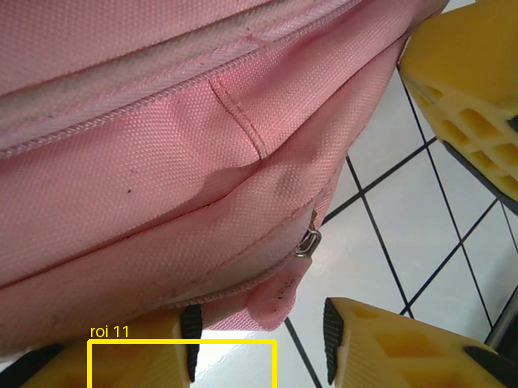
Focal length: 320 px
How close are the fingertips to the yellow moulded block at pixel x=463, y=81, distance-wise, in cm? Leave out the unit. 8.1
